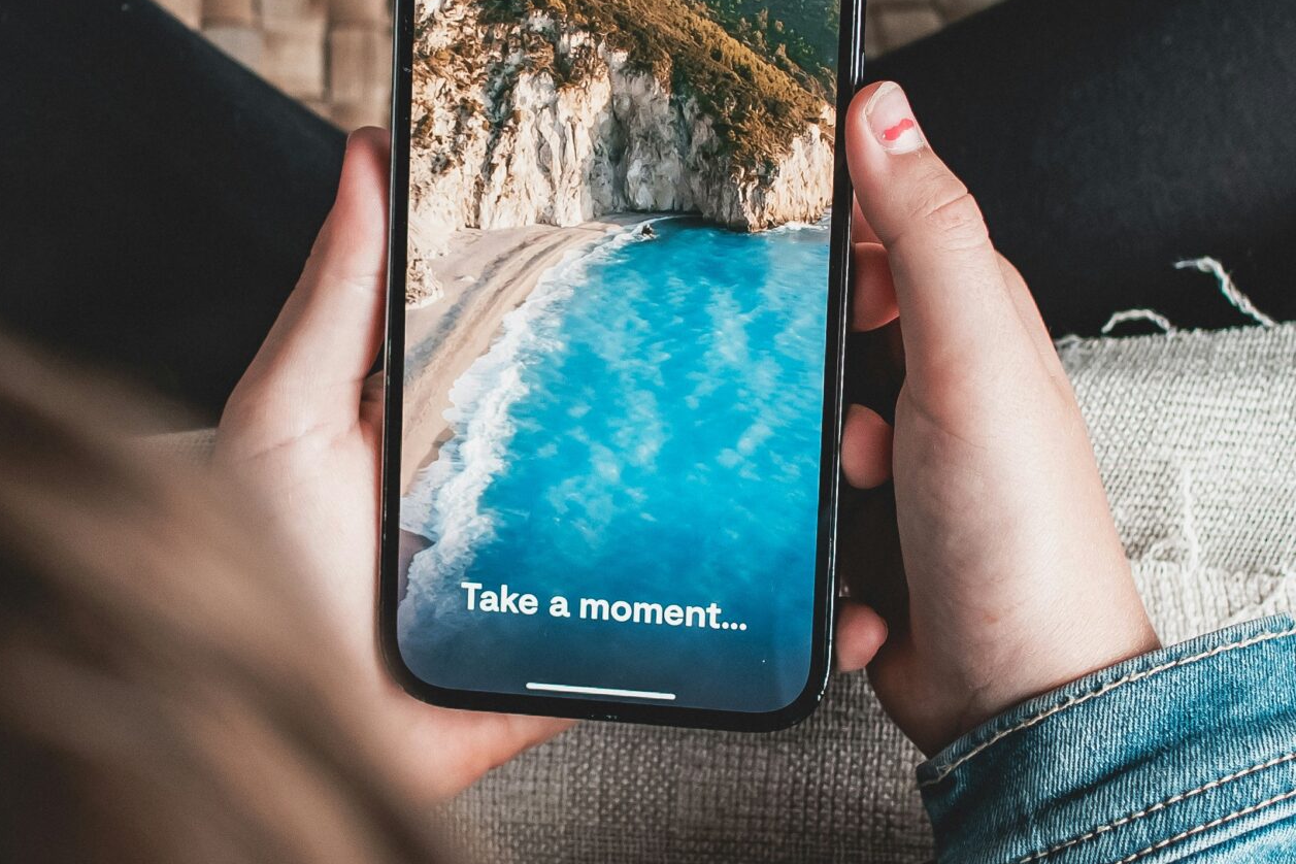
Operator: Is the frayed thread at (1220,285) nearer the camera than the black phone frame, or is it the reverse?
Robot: the black phone frame
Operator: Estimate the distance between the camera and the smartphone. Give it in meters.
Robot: 0.376 metres
